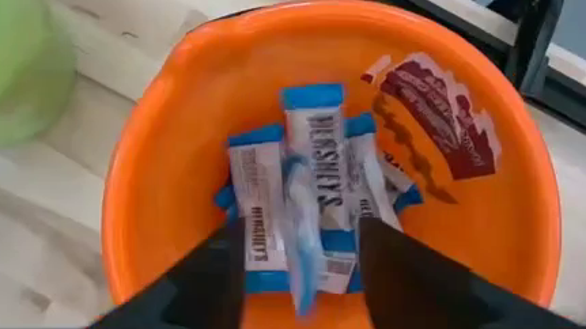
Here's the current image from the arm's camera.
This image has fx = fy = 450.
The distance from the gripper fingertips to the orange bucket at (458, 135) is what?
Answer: 11.5 cm.
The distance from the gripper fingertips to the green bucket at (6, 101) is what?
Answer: 19.5 cm.
